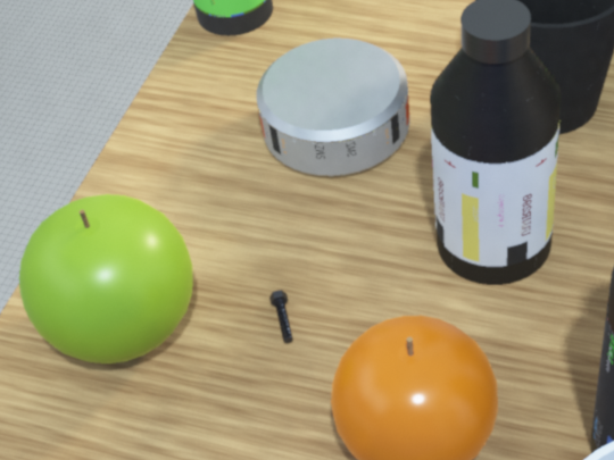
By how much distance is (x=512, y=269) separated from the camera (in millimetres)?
593

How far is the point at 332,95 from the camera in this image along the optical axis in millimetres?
658

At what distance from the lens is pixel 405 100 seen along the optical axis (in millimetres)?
658

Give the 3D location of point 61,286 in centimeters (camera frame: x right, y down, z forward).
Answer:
(-11.1, 2.6, 54.6)

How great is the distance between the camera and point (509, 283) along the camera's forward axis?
60.1cm

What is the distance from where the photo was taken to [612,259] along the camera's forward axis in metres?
0.604

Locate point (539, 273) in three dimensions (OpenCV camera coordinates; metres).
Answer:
(0.118, 0.022, 0.604)

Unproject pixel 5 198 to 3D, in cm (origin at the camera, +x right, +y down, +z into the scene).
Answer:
(-44.8, -4.7, 178.8)

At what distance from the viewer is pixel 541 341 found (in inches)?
22.66

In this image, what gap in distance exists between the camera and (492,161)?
536mm

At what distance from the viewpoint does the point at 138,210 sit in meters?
0.568

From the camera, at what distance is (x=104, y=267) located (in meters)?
0.544
